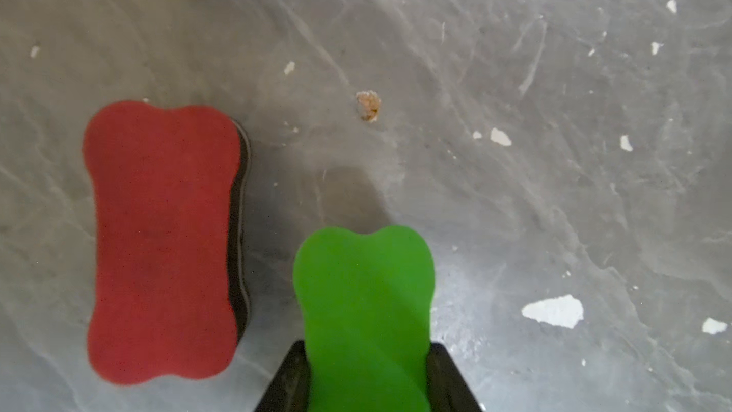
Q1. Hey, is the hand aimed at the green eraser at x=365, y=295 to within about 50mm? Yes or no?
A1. yes

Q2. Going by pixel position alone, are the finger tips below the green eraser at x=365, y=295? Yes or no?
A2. Yes.

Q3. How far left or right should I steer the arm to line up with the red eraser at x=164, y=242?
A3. Roughly 54mm left for the red eraser at x=164, y=242.

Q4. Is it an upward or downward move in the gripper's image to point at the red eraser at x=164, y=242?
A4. Shift up.

